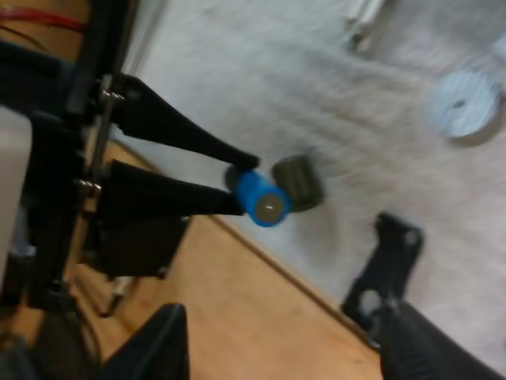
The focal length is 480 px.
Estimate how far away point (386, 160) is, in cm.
41.0
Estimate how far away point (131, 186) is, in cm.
22.2
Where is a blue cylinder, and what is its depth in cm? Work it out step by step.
Location: (262, 199)
Opposite edges: (245, 211), (272, 184)
Size in the image = sqrt((272 - 245)^2 + (211 - 184)^2) = 38 px
True size ≈ 1.7 cm
Depth = focal length * true size / size in the image = 480 * 1.7 / 38 = 21.5 cm
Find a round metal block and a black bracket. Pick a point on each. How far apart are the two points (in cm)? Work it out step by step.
Round metal block: pixel (464, 104), depth ≈ 34.8 cm
Black bracket: pixel (383, 277), depth ≈ 38.2 cm
Gap in the image plane ≈ 13.8 cm
Depth gap = 38.2 - 34.8 = 3.4 cm
Distance = sqrt(gap in the image plane^2 + depth gap^2) = sqrt(13.8^2 + 3.4^2) = 14.2 cm
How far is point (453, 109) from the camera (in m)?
0.353
